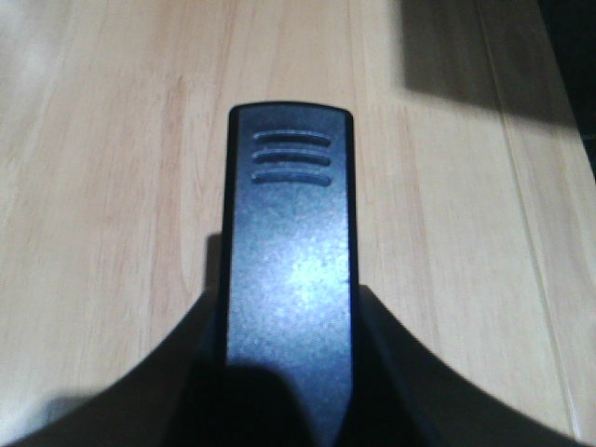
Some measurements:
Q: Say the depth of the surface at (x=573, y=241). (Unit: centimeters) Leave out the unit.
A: 20.4
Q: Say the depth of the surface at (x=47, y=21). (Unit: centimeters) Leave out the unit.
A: 23.9
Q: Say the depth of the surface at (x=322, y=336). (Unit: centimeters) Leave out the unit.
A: 8.9
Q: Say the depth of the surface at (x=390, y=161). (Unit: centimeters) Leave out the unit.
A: 21.6
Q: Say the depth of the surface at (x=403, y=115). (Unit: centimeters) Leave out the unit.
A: 22.9
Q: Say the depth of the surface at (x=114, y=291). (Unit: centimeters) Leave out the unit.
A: 17.8
